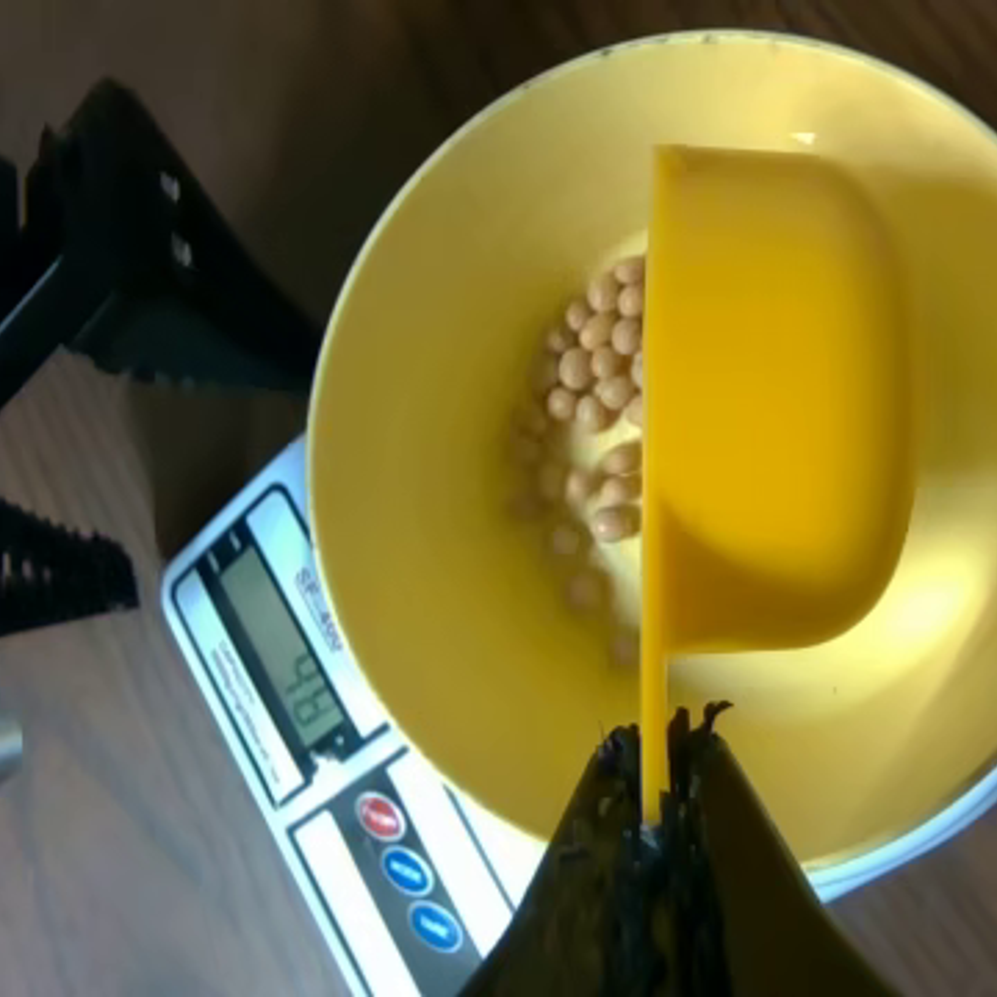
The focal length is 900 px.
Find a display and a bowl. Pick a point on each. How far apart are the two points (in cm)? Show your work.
Display: at (289, 663), depth ≈ 22.9 cm
Bowl: at (405, 444), depth ≈ 16.3 cm
Offset across the image ≈ 7.0 cm
Depth offset = 22.9 - 16.3 = 6.6 cm
Total distance = √(offset across the image² + depth offset²) = √(7.0² + 6.6²) = 9.6 cm
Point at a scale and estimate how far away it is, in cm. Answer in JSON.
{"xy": [411, 868], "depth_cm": 21.6}
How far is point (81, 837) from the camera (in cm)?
27.8
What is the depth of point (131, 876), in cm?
27.0
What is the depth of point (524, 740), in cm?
15.9
